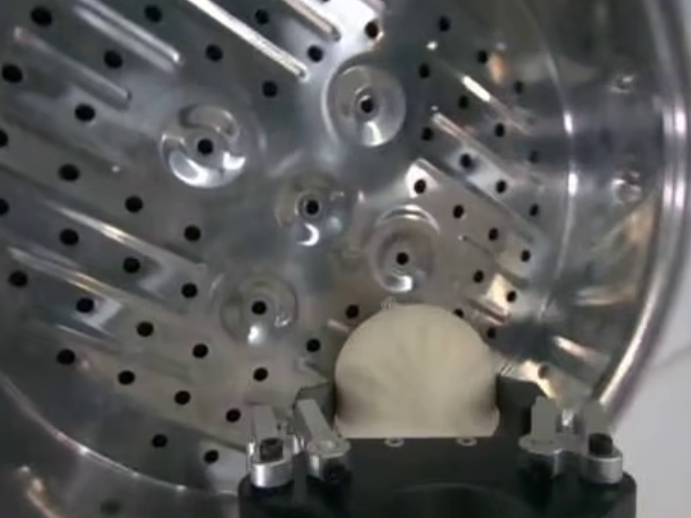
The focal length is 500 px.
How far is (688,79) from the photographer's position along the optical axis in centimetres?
18.6

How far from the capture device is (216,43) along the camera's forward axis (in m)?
0.208

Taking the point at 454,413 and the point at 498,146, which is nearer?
the point at 454,413

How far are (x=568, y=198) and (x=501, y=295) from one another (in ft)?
0.202

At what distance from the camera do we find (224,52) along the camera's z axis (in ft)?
0.686

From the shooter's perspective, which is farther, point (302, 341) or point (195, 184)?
point (302, 341)

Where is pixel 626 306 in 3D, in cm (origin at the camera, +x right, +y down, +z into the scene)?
(13.2, 2.2, 22.2)

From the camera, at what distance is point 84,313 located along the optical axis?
215mm

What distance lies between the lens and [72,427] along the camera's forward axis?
218 mm

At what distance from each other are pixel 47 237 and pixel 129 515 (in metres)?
0.116

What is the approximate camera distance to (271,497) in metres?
0.140

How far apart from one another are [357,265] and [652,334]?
0.140 m

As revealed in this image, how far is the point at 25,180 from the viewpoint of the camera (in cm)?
20.1

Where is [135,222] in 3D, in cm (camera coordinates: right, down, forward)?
(-8.5, -1.5, 21.3)

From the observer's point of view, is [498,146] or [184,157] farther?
[498,146]

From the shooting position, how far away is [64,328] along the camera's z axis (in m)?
0.213

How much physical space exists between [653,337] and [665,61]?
0.386 feet

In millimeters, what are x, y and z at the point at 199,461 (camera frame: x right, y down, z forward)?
(-67, 94, 236)

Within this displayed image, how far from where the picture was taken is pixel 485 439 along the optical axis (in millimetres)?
158

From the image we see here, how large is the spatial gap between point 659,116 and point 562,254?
0.275 feet

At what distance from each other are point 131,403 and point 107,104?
4.87 inches
